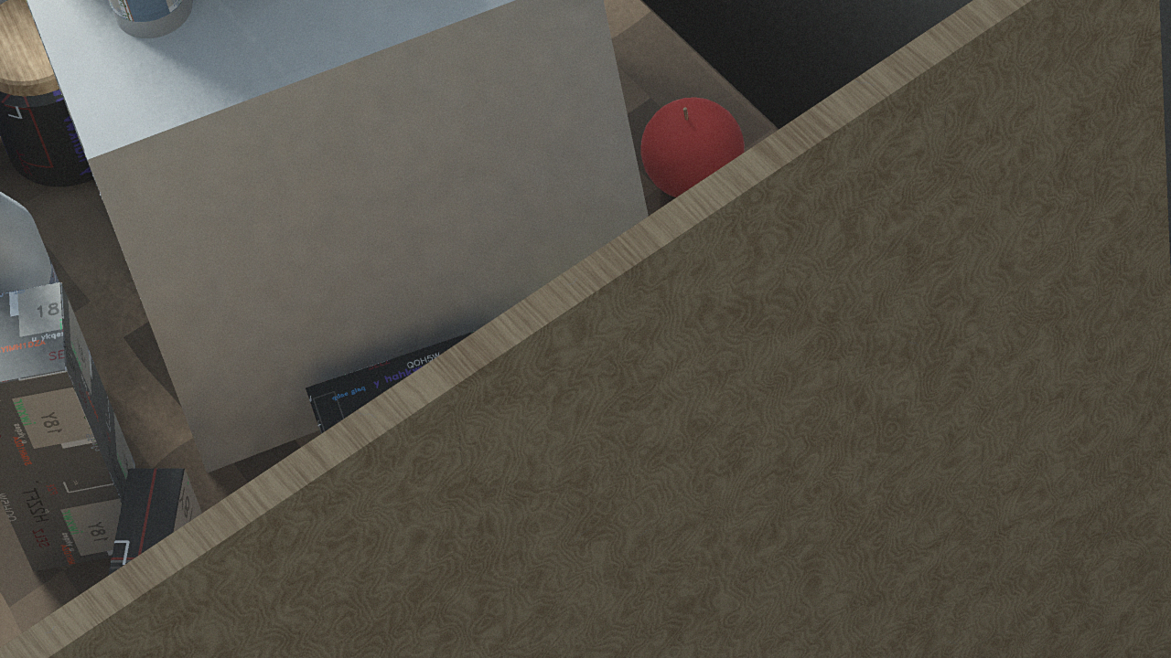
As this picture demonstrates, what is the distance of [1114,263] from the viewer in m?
2.251

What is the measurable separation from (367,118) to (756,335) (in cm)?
39.3

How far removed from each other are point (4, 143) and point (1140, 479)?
812 millimetres

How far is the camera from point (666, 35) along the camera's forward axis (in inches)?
107.83

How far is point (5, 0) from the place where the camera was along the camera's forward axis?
9.173 feet

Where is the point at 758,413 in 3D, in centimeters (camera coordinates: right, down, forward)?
(9.1, 4.4, 212.4)

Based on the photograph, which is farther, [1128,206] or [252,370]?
[252,370]

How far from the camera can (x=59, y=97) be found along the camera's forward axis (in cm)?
265.8

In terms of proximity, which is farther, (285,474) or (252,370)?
(252,370)

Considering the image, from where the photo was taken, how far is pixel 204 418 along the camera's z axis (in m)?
2.532

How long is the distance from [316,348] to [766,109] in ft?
3.734

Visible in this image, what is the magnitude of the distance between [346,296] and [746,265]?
516mm

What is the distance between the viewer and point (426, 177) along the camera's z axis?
2.436m

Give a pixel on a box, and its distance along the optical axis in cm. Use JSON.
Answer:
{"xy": [56, 434], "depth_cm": 243.7}

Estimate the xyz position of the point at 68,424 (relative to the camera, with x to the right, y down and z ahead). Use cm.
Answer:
(-31.1, 5.7, 243.1)

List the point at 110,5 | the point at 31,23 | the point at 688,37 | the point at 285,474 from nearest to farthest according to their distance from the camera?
the point at 285,474 → the point at 110,5 → the point at 31,23 → the point at 688,37

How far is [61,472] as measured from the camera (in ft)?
8.096

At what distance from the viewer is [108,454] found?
2.485 meters
